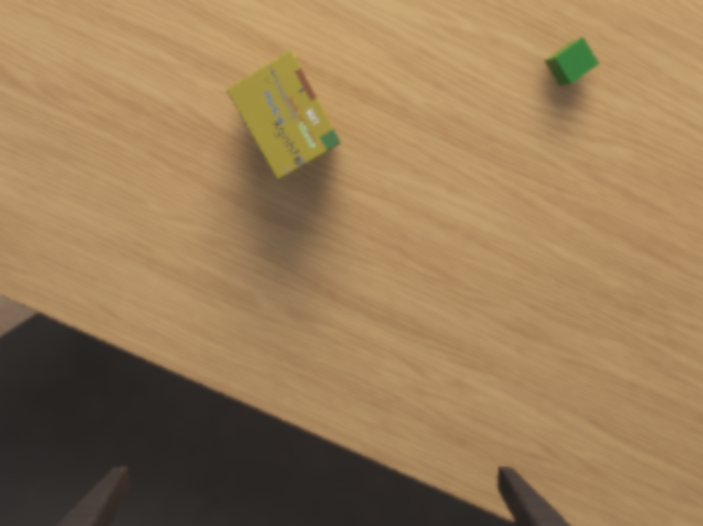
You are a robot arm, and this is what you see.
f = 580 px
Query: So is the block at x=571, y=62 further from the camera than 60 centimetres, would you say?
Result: No.
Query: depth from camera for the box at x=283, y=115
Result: 37.0 centimetres.
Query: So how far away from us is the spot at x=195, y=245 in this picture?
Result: 45.9 centimetres.
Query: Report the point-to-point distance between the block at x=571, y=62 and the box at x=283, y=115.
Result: 20.6 centimetres.
